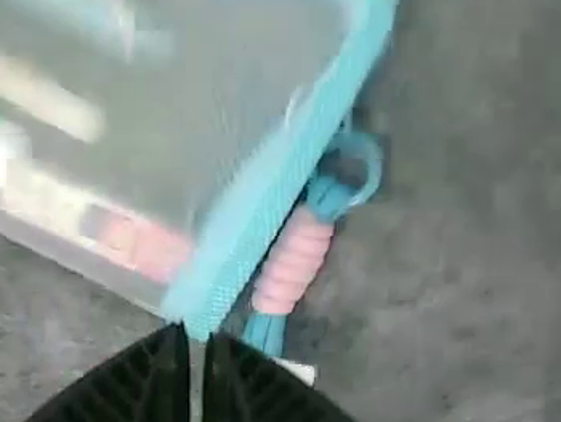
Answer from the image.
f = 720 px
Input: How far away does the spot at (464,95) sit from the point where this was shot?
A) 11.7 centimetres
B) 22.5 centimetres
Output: B) 22.5 centimetres
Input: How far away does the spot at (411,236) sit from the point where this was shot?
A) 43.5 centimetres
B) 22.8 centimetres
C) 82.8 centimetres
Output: B) 22.8 centimetres
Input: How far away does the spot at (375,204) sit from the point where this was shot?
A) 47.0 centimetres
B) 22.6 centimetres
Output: B) 22.6 centimetres
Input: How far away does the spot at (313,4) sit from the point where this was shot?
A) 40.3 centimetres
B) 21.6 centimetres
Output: B) 21.6 centimetres
